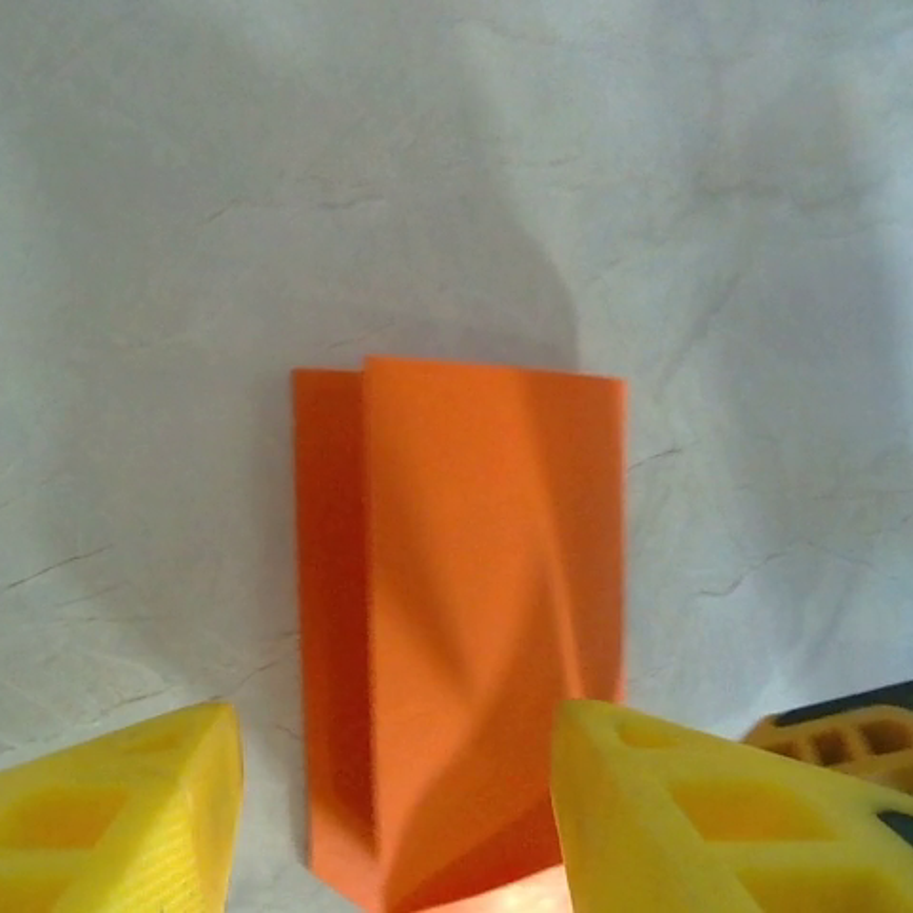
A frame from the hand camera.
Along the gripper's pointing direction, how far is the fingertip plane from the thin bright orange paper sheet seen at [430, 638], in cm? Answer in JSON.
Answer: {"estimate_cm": 3.8}
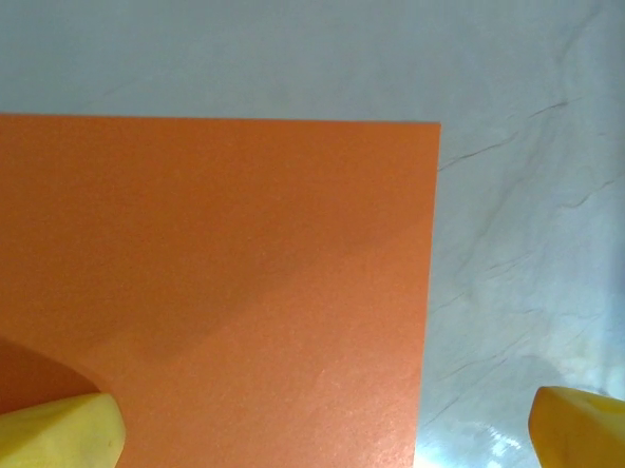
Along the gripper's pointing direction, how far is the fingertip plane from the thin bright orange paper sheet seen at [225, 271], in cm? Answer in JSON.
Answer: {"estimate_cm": 1.9}
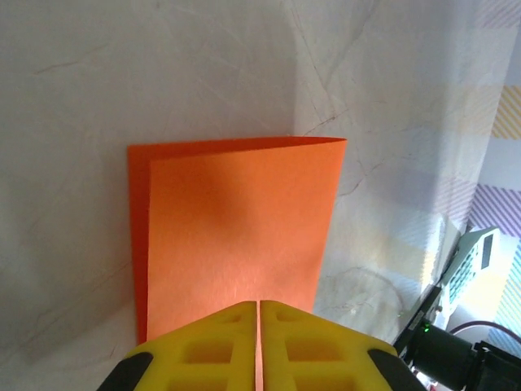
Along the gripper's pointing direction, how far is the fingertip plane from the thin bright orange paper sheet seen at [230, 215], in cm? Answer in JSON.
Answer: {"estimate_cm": 1.9}
